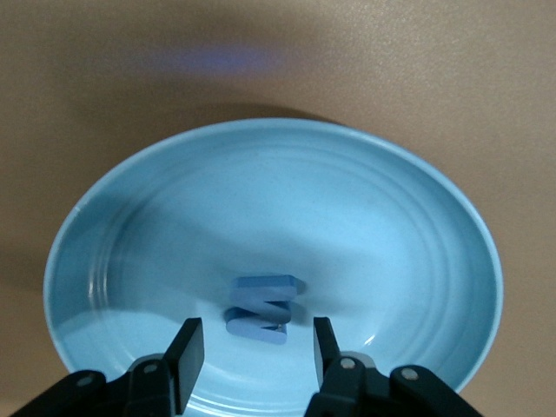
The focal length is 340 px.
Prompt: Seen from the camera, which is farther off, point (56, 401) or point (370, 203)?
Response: Point (370, 203)

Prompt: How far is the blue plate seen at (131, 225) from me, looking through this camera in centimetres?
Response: 14.1 cm

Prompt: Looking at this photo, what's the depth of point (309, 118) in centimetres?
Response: 13.0 cm

